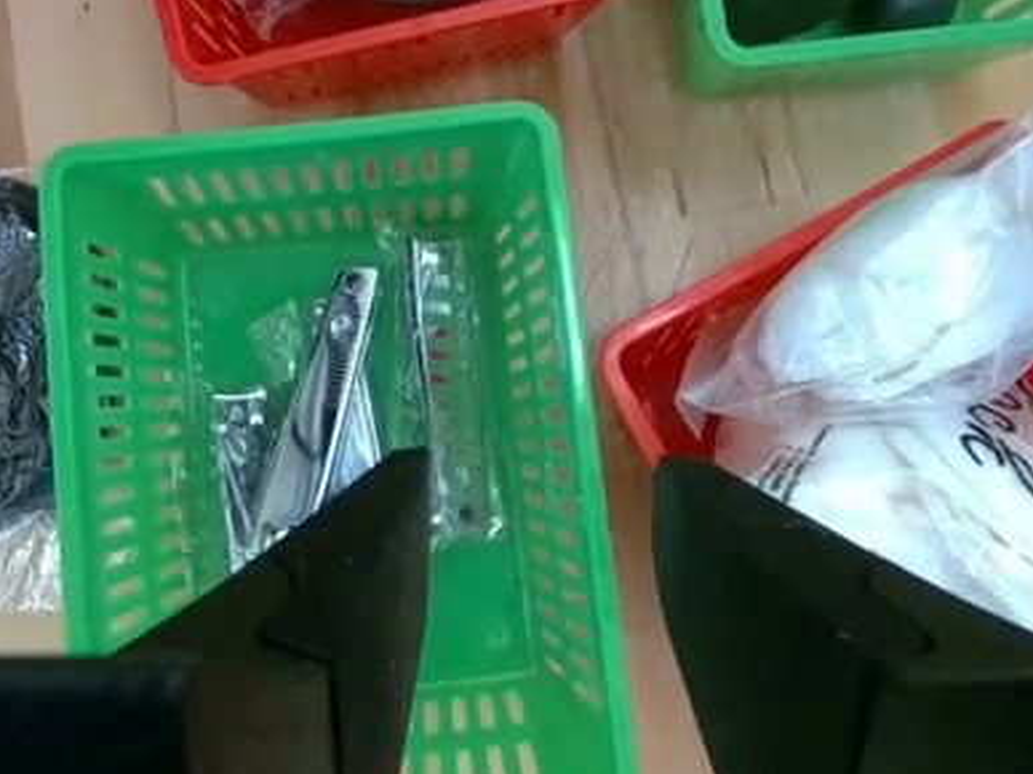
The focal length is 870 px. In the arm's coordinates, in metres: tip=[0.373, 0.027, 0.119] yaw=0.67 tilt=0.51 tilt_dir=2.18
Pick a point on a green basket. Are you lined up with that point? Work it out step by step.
Green basket: at (140, 196)
Going straight down, the gripper lands at: (484, 469)
Offset right in the image ≈ -0.082 m
Offset up in the image ≈ 0.064 m
Image right, in the arm's axes = (cos(yaw), sin(yaw)) = (cos(0.67), sin(0.67)) = (0.784, 0.621)
Image up, in the arm's axes = (-sin(yaw), cos(yaw)) = (-0.621, 0.784)
Move = offset right × image right + offset up × image up = -0.082 × (0.784, 0.621) + 0.064 × (-0.621, 0.784) = (-0.104, -0.001) m
New position = tip + move = (0.373, 0.027) + (-0.104, -0.001) = (0.269, 0.026) m
Distance to move = √((-0.104)² + (-0.001)²) = 0.104 m
Lined up (within 0.02 m)? 0.104 ≥ 0.02, so no
